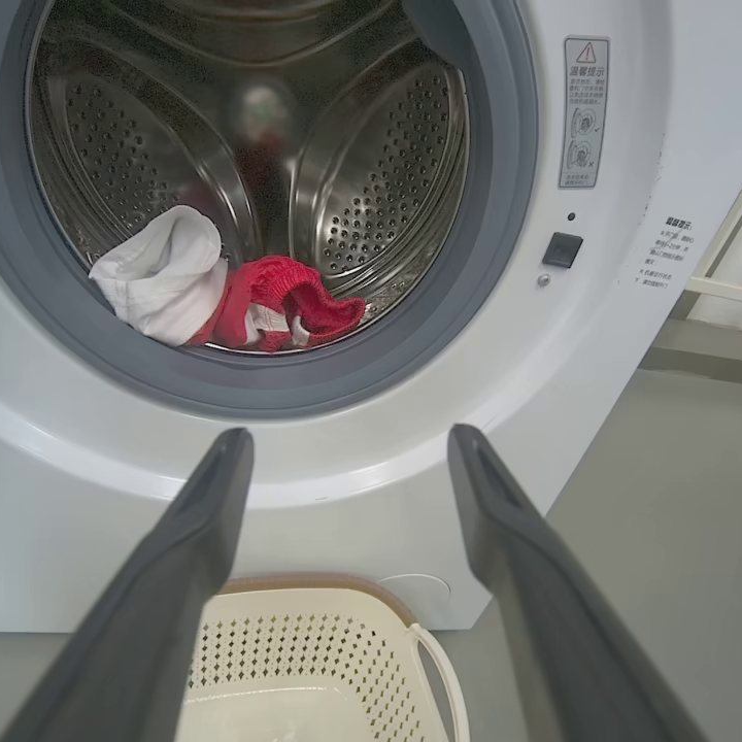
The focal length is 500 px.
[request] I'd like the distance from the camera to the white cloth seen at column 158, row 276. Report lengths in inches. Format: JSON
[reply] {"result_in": 14.7}
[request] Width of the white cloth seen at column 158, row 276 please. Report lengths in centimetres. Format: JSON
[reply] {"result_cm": 9.3}
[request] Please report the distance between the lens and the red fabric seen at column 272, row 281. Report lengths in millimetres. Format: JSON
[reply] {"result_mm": 388}
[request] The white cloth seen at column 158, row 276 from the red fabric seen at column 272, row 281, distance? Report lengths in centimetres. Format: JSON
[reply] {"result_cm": 8.4}
